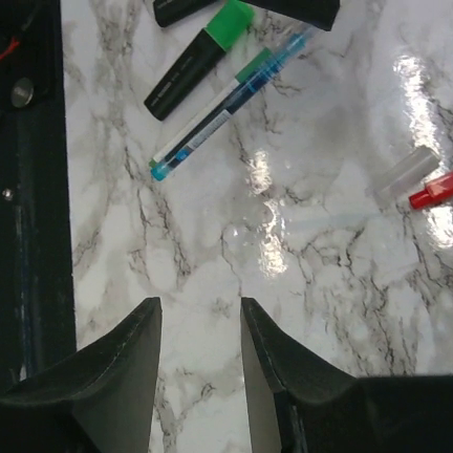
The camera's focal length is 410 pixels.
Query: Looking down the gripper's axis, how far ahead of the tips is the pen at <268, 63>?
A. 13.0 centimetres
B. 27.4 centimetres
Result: A
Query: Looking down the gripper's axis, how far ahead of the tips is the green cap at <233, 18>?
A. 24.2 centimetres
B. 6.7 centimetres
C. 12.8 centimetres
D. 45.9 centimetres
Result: A
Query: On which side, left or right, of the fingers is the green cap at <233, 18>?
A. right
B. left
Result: A
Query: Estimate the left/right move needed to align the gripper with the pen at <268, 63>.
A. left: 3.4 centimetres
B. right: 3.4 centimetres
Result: B
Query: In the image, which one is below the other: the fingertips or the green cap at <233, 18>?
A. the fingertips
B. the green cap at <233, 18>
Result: A
